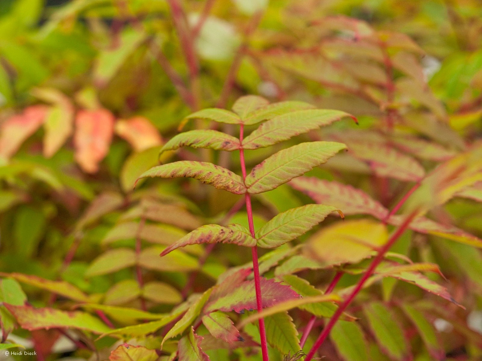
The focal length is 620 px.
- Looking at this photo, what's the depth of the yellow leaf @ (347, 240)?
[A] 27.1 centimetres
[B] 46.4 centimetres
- [A] 27.1 centimetres
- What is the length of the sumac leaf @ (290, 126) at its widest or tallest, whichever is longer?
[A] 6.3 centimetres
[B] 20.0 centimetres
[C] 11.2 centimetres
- [A] 6.3 centimetres
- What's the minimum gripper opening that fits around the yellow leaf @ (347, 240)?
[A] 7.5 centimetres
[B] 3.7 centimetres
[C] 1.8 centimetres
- [C] 1.8 centimetres
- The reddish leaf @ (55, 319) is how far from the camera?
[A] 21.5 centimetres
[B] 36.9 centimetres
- [B] 36.9 centimetres
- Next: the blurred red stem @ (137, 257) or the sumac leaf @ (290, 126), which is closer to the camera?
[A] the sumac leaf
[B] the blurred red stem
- [A] the sumac leaf
